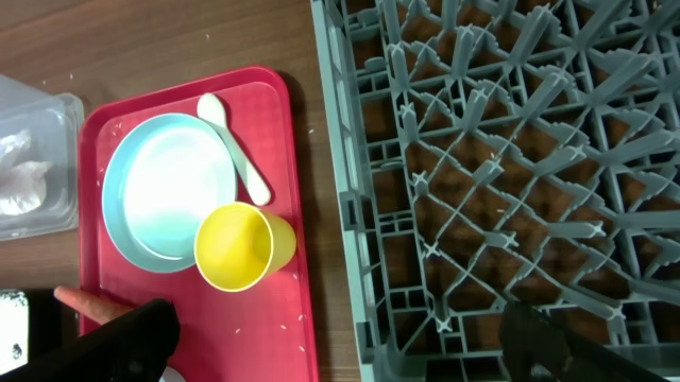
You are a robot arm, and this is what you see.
Q: Lateral shift needed to align the end effector with the yellow cup?
(1) 96 mm right
(2) 96 mm left
A: 2
Q: What is the Euclidean distance from the gripper fingertips to the white spoon near (210, 109)?
(1) 362 mm
(2) 542 mm
A: 1
Q: What's the distance from my viewpoint to the yellow cup?
(1) 170 mm
(2) 247 mm
(3) 359 mm
A: 3
